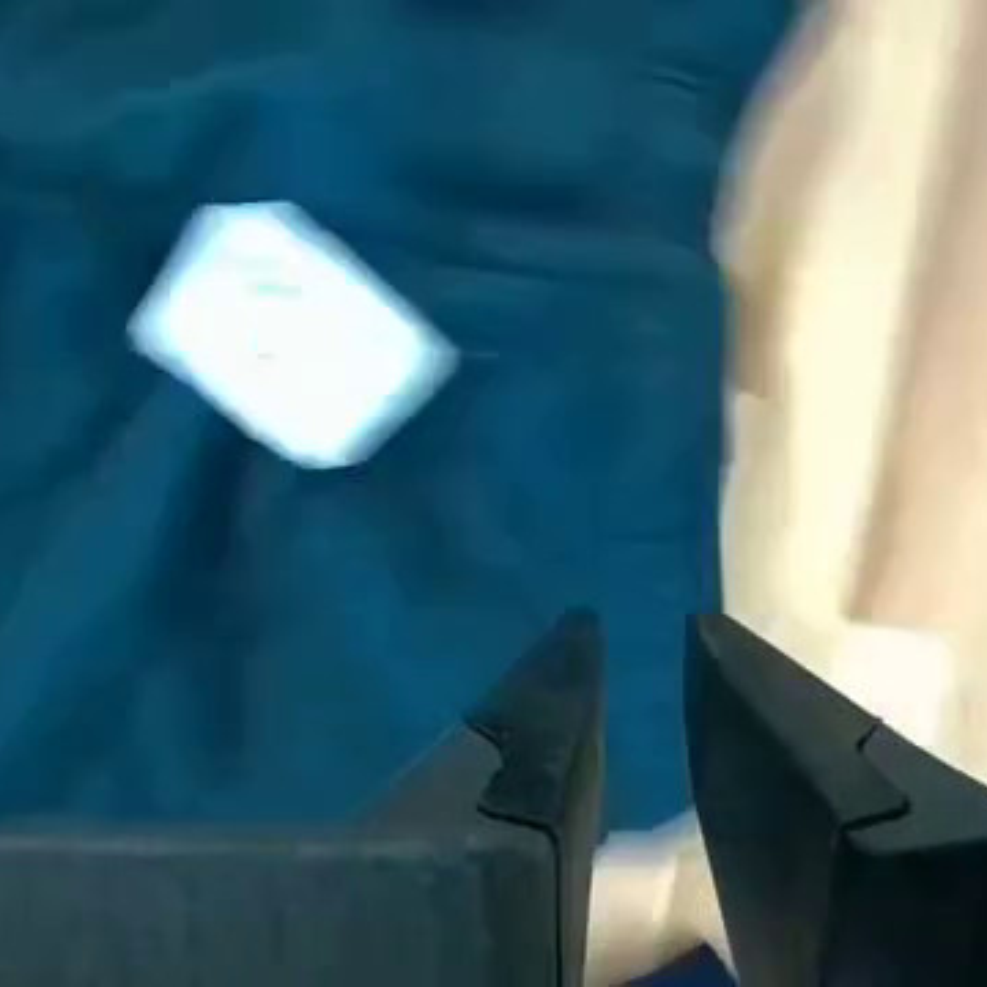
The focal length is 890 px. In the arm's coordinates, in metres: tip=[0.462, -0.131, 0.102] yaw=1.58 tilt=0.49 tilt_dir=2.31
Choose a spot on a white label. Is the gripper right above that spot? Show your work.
White label: pixel (270, 319)
Spot straight below the gripper: (447, 570)
Error right in the picture: about -0.040 m
Error up in the picture: about 0.056 m
Picture right, in the arm's axes = (cos(yaw), sin(yaw)) = (cos(1.58), sin(1.58)) = (-0.009, 1.000)
Picture up, in the arm's axes = (-sin(yaw), cos(yaw)) = (-1.000, -0.009)
Move = error right * picture right + error up * picture up = -0.040 * (-0.009, 1.000) + 0.056 * (-1.000, -0.009) = (-0.056, -0.041) m
New position = tip + move = (0.462, -0.131) + (-0.056, -0.041) = (0.406, -0.172) m
Length of the move = sqrt((-0.056)^2 + (-0.041)^2) = 0.069 m
Lined up (within 0.02 m)? 0.069 >= 0.02, so no
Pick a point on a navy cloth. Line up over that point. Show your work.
Navy cloth: pixel (50, 615)
Spot straight below the gripper: (447, 570)
Error right in the picture: about -0.084 m
Error up in the picture: about -0.005 m
Picture right, in the arm's axes = (cos(yaw), sin(yaw)) = (cos(1.58), sin(1.58)) = (-0.009, 1.000)
Picture up, in the arm's axes = (-sin(yaw), cos(yaw)) = (-1.000, -0.009)
Move = error right * picture right + error up * picture up = -0.084 * (-0.009, 1.000) + (-0.005) * (-1.000, -0.009) = (0.006, -0.084) m
New position = tip + move = (0.462, -0.131) + (0.006, -0.084) = (0.468, -0.215) m
Length of the move = sqrt(0.006^2 + (-0.084)^2) = 0.084 m
Lined up to begin with (within 0.02 m)? 0.084 >= 0.02, so no
